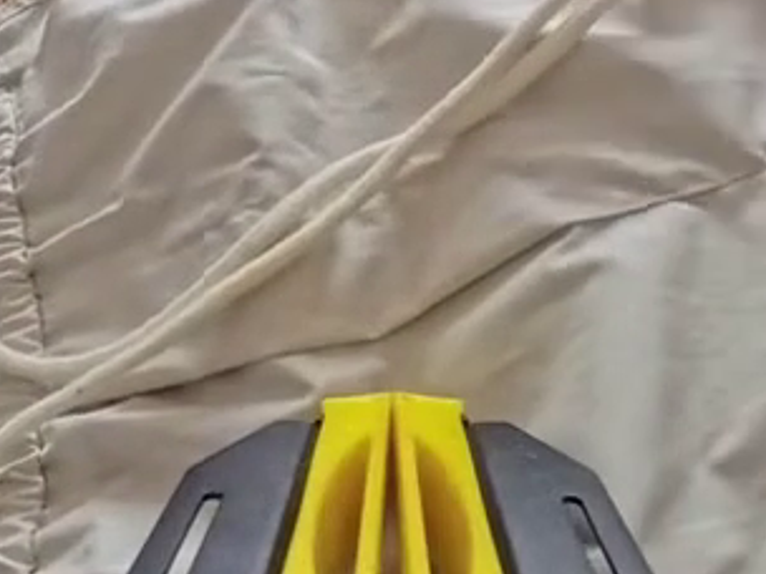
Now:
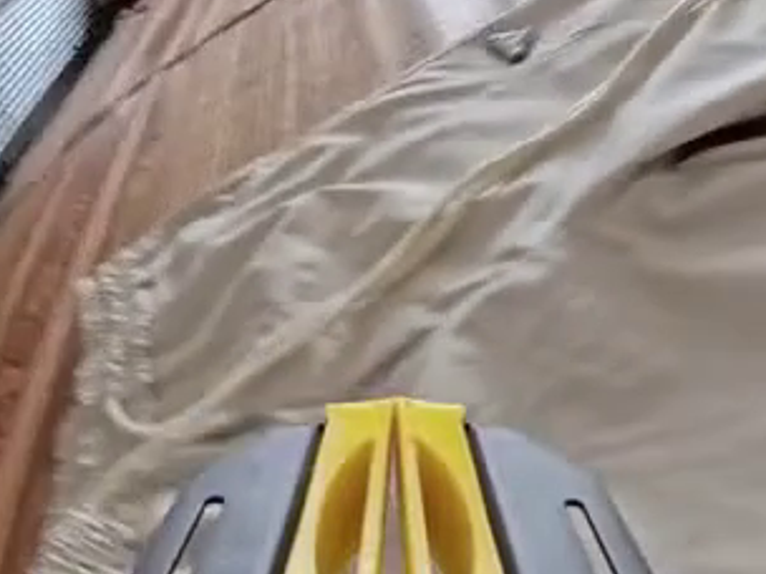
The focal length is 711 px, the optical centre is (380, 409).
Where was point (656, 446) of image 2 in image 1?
out of view
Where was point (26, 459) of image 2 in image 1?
out of view
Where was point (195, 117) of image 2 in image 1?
out of view
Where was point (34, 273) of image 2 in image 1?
out of view
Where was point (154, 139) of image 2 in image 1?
out of view
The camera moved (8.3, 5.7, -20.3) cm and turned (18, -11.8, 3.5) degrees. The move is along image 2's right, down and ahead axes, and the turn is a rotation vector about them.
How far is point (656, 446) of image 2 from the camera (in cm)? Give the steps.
Same point in image 1: out of view, so can't triangulate
Depth by eye ~ 30.1 cm
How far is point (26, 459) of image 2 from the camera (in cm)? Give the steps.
Same point in image 1: out of view, so can't triangulate
Depth by eye ~ 62.2 cm
